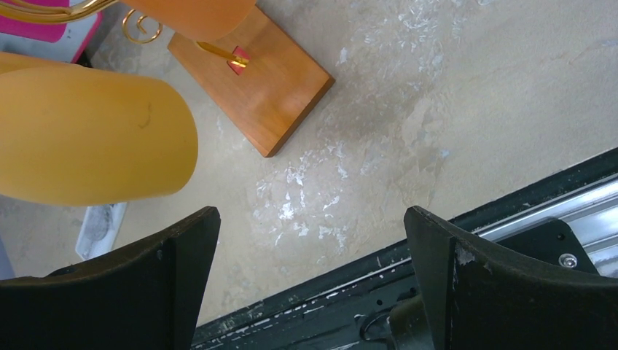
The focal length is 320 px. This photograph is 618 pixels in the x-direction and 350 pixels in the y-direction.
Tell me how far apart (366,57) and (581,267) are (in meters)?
0.277

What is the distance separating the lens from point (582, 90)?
0.264m

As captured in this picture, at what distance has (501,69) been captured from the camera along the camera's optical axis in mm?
285

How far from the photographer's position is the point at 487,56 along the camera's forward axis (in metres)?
0.289

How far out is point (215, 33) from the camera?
186 mm

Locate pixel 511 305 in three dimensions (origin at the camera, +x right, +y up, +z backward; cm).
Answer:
(4.4, -2.8, -7.1)

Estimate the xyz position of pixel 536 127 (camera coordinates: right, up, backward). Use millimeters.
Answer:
(198, 47, -280)

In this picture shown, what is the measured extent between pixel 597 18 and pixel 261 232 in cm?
39.4

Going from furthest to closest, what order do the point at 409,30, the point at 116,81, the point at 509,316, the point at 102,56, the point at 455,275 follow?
the point at 102,56, the point at 409,30, the point at 116,81, the point at 455,275, the point at 509,316

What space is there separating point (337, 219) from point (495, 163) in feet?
0.566

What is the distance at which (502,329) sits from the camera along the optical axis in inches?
2.90

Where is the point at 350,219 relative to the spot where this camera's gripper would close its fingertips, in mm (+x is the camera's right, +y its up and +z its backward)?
(42, -30, -212)

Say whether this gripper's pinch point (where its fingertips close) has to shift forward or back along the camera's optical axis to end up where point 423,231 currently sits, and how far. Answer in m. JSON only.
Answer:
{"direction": "back", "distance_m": 0.022}

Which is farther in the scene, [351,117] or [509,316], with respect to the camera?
[351,117]

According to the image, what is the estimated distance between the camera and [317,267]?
385 millimetres

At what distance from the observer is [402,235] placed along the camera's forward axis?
13.35 inches

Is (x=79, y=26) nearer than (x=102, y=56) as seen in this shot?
Yes

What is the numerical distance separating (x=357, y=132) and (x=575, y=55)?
199 mm

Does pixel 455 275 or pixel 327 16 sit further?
pixel 327 16

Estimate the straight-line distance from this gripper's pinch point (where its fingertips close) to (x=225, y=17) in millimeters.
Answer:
121

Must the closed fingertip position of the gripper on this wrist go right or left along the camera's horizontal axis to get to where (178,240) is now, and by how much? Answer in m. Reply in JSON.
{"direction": "left", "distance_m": 0.044}

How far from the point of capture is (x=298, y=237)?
15.42 inches

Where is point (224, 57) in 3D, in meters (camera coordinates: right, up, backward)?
(-0.101, 0.138, -0.355)

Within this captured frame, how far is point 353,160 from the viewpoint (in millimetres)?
352

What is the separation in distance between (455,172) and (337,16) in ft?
0.679

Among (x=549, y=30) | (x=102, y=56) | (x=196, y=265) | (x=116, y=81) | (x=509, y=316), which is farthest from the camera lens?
(x=102, y=56)

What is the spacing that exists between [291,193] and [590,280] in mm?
336
